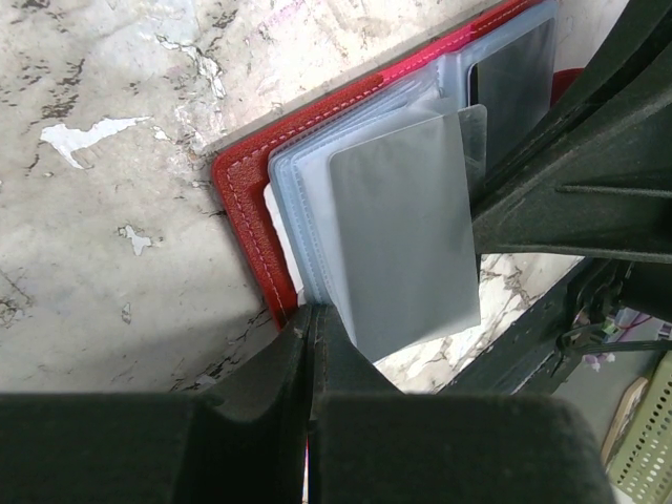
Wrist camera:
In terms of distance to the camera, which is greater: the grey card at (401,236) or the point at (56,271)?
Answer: The grey card at (401,236).
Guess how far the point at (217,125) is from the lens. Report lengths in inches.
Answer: 4.4in.
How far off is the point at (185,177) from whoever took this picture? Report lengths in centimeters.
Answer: 11.0cm.
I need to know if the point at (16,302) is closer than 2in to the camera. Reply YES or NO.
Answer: NO.
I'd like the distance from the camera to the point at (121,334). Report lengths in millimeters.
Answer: 113mm.
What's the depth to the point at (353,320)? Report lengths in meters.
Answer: 0.152m.
